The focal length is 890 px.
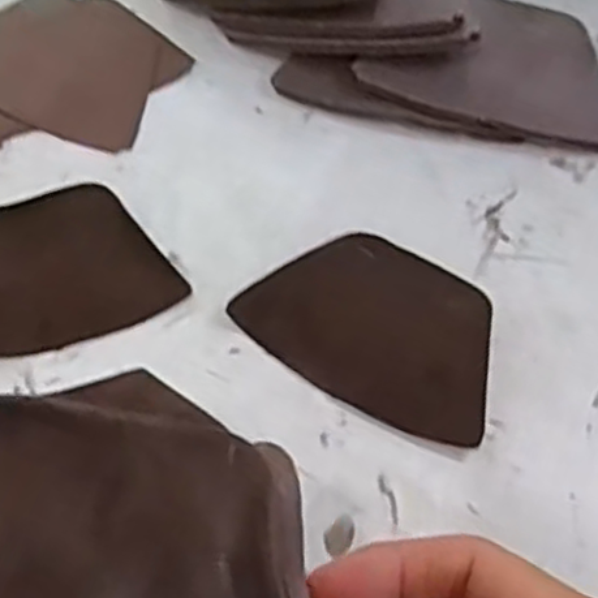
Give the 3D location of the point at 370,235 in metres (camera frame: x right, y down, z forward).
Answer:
(0.031, -0.028, 0.390)

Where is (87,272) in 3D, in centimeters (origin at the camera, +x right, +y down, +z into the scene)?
(-8.9, -1.1, 37.8)

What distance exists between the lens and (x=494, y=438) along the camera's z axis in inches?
13.59

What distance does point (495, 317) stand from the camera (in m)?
0.37

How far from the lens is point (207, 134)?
0.42 metres

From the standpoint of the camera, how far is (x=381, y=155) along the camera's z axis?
1.347 feet

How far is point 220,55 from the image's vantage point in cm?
44.2

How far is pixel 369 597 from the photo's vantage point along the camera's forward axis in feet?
0.70

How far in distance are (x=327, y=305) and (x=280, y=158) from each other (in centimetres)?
8.2

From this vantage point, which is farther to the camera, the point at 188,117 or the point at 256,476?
the point at 188,117

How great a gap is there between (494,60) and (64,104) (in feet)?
0.67

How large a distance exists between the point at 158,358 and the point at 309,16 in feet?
0.58

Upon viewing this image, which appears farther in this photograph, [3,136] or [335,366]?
[3,136]

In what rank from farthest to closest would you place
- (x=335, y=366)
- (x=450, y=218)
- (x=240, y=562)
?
(x=450, y=218) → (x=335, y=366) → (x=240, y=562)

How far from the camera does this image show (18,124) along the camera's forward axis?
16.55 inches

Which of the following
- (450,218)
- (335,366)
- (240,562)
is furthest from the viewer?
(450,218)

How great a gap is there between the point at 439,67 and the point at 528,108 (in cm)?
4.5

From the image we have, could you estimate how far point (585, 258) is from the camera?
1.265 feet

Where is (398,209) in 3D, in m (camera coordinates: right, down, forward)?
(0.044, -0.040, 0.397)

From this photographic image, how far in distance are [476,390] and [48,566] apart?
19.7 centimetres

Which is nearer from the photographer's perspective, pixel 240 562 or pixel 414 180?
pixel 240 562

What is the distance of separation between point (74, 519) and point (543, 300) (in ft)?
0.77

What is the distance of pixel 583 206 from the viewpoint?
15.72 inches
